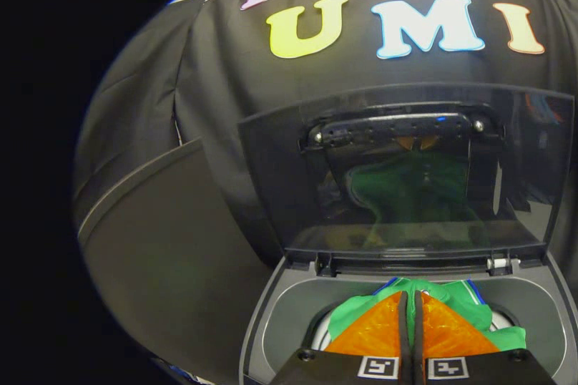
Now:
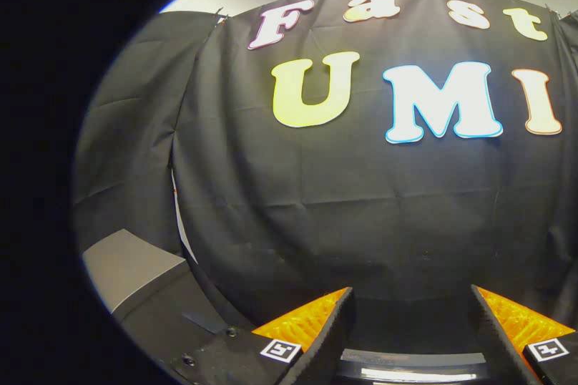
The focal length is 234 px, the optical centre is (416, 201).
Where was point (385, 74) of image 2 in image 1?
[373, 9]
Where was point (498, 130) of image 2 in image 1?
[480, 45]
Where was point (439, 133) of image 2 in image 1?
[425, 48]
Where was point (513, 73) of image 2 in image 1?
[495, 5]
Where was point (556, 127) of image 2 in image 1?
[539, 48]
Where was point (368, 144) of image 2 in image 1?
[361, 62]
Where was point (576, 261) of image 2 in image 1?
[568, 174]
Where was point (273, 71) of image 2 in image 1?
[268, 20]
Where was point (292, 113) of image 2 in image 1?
[288, 47]
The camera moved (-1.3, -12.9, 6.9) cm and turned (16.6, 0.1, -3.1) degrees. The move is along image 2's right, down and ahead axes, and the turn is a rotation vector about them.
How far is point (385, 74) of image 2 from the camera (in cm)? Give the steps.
Same point in image 1: (373, 9)
Lens distortion: too large to triangulate
Depth by eye ≈ 65.8 cm
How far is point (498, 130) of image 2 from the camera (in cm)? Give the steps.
Same point in image 1: (480, 45)
Lens distortion: too large to triangulate
Depth by eye ≈ 65.3 cm
